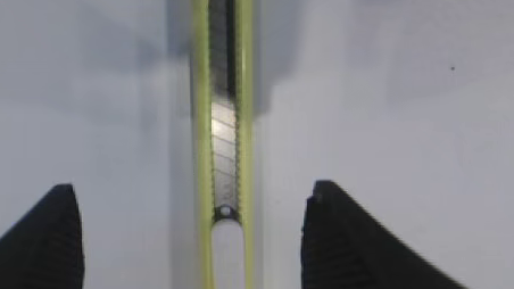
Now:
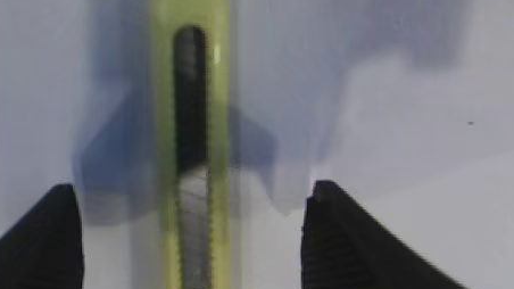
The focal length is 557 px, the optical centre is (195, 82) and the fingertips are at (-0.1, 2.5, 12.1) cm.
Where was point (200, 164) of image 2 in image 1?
[229, 97]
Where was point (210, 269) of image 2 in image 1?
[237, 187]
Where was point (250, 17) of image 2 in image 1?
out of view
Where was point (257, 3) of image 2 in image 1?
out of view
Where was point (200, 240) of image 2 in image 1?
[229, 162]
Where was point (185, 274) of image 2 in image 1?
[216, 191]
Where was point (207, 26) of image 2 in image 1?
out of view
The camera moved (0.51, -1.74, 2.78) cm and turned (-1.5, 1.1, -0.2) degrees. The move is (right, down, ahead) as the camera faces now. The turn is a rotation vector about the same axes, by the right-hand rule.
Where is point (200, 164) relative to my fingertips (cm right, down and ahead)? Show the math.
In image 1: (229, 97)
Lens distortion: small
Without the rotation = (229, 97) rotated by (1.5, -1.1, 0.2) degrees = (218, 83)
Disparity in y = 83 − 164 = -81 px
Pixels from centre = 83 − 82 = 1 px
Depth = (focal length × move down − pixels from centre × move ahead) ÷ disparity = (557 × (-1.74) − 1 × 2.78) ÷ (-81) = (-969.18 − 2.78) ÷ (-81) = -971.96 ÷ (-81) = 12.0 cm
Right of the camera = (x − centre x) × depth ÷ focal length = (200 − 195) × 12.0 ÷ 557 = 0.1 cm
Down from the camera = (y − centre y) × depth ÷ focal length = (164 − 82) × 12.0 ÷ 557 = 1.8 cm
From the fingertips = (right, down, depth) − fingertips = (0.1, 1.8, 12.0) − (-0.1, 2.5, 12.1) = (0.2, -0.7, -0.1) cm
Between the fingers? yes
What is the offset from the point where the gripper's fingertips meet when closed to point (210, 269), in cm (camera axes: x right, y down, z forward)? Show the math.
In image 1: (237, 187)
Lens distortion: small
Without the rotation = (237, 187) rotated by (1.5, -1.1, 0.2) degrees = (226, 172)
Disparity in y = 172 − 269 = -97 px
Pixels from centre = 172 − 82 = 90 px
Depth = (focal length × move down − pixels from centre × move ahead) ÷ disparity = (557 × (-1.74) − 90 × 2.78) ÷ (-97) = (-969.18 − 250.2) ÷ (-97) = -1219.38 ÷ (-97) = 12.6 cm
Right of the camera = (x − centre x) × depth ÷ focal length = (210 − 195) × 12.6 ÷ 557 = 0.3 cm
Down from the camera = (y − centre y) × depth ÷ focal length = (269 − 82) × 12.6 ÷ 557 = 4.2 cm
From the fingertips = (right, down, depth) − fingertips = (0.3, 4.2, 12.6) − (-0.1, 2.5, 12.1) = (0.4, 1.7, 0.5) cm
Between the fingers? maybe
